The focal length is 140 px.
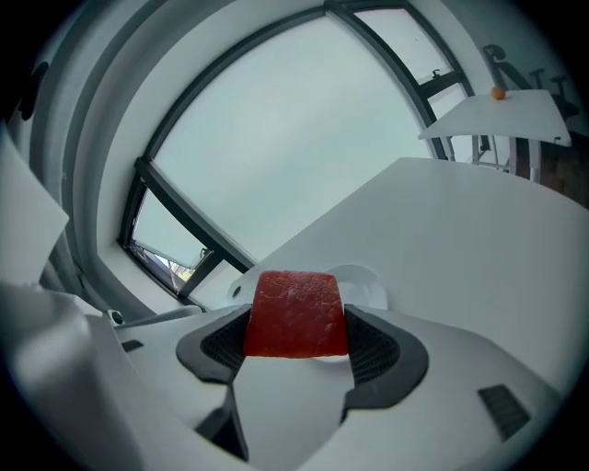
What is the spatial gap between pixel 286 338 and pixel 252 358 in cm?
23.2

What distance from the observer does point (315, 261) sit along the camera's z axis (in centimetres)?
32.2

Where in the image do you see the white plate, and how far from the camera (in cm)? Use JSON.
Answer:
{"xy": [370, 287], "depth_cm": 17.6}

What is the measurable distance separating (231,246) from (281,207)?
0.420m

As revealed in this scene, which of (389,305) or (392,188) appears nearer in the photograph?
(389,305)

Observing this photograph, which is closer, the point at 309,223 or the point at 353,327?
the point at 353,327

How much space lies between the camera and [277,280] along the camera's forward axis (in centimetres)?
10.6

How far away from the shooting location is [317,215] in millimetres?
854

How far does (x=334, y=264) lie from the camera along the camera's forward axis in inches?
10.67

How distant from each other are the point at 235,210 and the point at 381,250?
0.818 meters

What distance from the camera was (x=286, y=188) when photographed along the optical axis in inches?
30.46

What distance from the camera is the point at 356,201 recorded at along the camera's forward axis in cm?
38.7

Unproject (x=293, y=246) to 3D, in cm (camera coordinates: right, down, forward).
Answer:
(-0.9, 3.5, 46.7)

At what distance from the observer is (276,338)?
0.263 ft

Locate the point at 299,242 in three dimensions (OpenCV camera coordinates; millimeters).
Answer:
(12, 22, 453)

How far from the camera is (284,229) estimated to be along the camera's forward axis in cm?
88.9

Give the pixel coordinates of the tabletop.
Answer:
[478,244]

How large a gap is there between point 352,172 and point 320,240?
59.6cm

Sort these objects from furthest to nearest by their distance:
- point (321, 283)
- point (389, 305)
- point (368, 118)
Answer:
point (368, 118) > point (389, 305) > point (321, 283)
